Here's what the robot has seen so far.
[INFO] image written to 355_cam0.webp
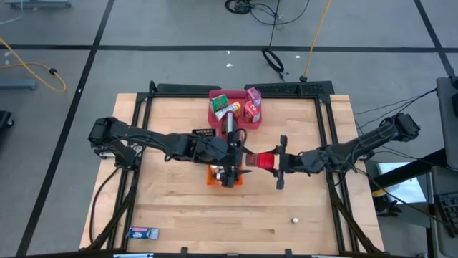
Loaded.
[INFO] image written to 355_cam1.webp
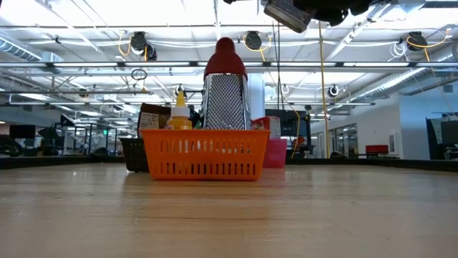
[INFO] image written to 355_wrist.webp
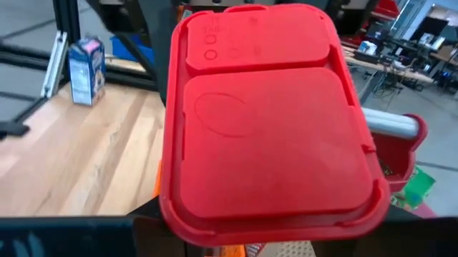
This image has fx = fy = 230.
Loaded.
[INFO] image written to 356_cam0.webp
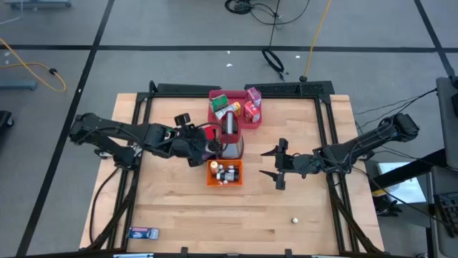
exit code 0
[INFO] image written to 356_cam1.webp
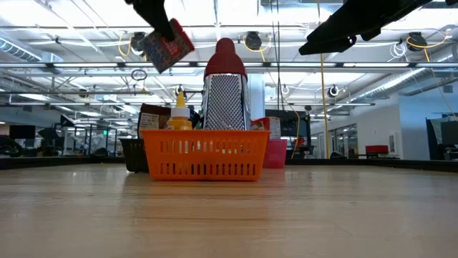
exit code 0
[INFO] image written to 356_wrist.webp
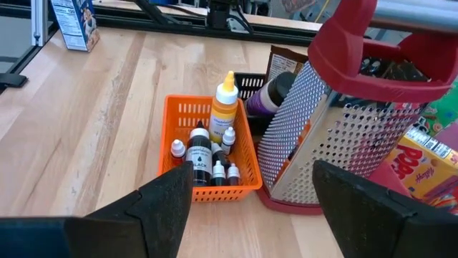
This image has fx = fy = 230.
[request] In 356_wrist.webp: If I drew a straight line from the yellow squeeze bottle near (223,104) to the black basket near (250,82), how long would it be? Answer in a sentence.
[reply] Measured point to point, the yellow squeeze bottle near (223,104) and the black basket near (250,82) are 13.4 centimetres apart.
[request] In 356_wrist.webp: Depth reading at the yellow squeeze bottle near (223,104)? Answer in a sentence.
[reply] The picture puts the yellow squeeze bottle near (223,104) at a depth of 29.7 centimetres.
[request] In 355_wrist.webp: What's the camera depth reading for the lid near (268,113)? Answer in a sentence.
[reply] The lid near (268,113) sits 5.5 centimetres from the camera.
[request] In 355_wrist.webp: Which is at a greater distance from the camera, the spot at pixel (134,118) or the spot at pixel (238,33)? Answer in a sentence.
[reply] As for the spot at pixel (134,118) and the spot at pixel (238,33), the farther away is the spot at pixel (134,118).
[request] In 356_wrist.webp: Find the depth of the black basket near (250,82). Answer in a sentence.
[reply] From where the picture was taken, the black basket near (250,82) is about 41.2 centimetres away.
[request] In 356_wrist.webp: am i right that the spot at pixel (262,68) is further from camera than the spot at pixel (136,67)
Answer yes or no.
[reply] Yes.
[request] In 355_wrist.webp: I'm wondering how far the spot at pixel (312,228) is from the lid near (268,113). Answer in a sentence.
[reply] Between the lid near (268,113) and the spot at pixel (312,228), the distance is 2.7 centimetres.
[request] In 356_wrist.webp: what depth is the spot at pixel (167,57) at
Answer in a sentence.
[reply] From where the picture was taken, the spot at pixel (167,57) is about 50.0 centimetres away.
